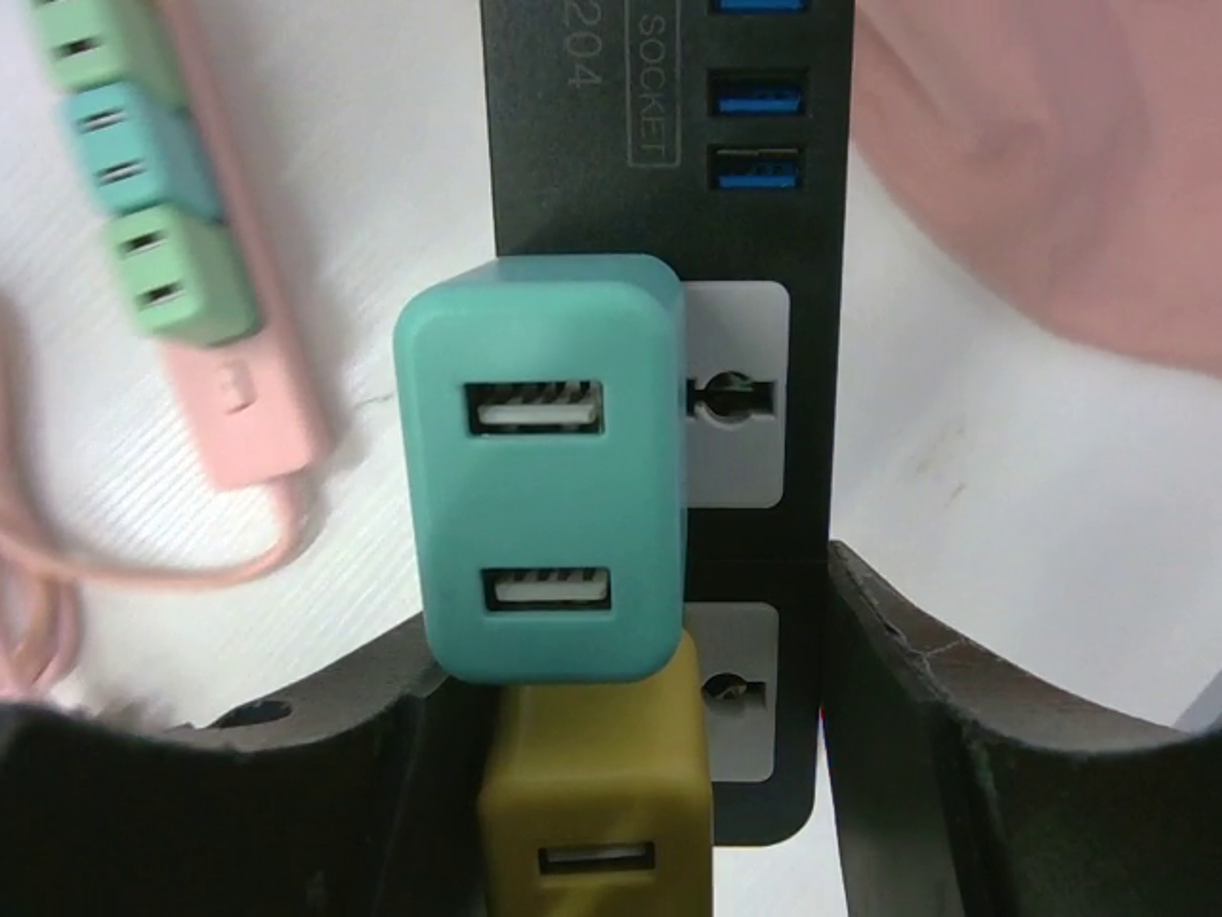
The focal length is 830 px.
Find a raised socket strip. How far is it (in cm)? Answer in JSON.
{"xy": [604, 172], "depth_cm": 11.0}
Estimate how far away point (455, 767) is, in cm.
8.7
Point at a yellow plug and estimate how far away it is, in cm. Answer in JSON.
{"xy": [594, 805], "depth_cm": 8.9}
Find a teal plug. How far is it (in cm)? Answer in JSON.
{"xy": [535, 469], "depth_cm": 8.2}
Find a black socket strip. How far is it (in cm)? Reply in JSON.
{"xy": [776, 191], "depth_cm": 11.1}
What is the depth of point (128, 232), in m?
0.273
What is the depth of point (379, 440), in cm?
35.2
